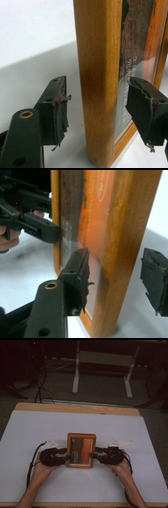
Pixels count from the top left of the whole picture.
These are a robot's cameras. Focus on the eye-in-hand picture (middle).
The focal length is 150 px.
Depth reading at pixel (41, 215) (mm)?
233 millimetres
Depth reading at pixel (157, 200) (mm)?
279 millimetres
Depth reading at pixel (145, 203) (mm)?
70 millimetres
